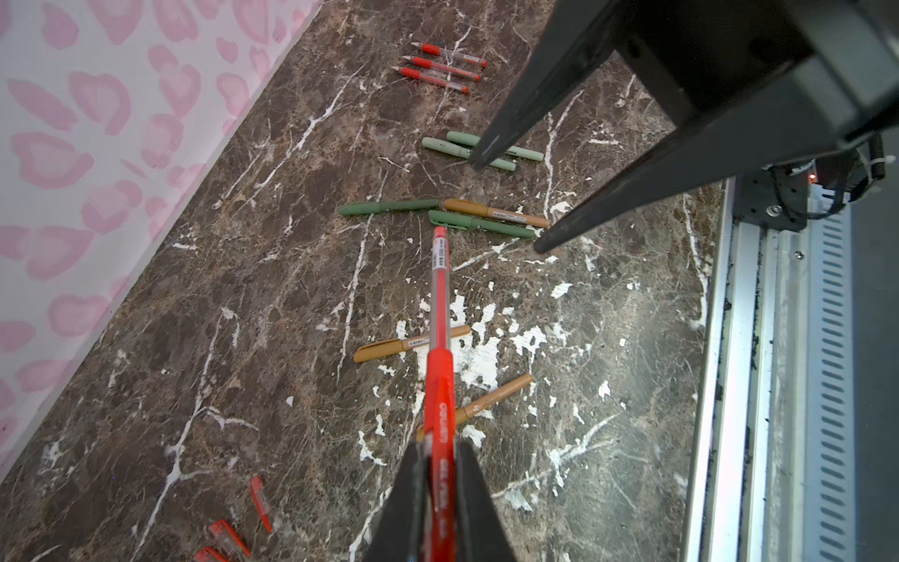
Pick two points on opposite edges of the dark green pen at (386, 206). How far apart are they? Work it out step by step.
Physical size ≈ 13.7 cm
Edges: (339, 210), (439, 202)
Size in the image = sqrt((439 - 339)^2 + (210 - 202)^2) = 100 px
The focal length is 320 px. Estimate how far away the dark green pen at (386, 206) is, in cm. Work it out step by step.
Depth = focal length * physical size / size in the image = 320 * 13.7 / 100 = 43.8 cm
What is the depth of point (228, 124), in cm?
52.7
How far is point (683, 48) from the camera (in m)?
0.113
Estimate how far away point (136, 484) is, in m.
0.353
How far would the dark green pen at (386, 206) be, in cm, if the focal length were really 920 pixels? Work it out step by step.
Depth = focal length * physical size / size in the image = 920 * 13.7 / 100 = 126.0 cm
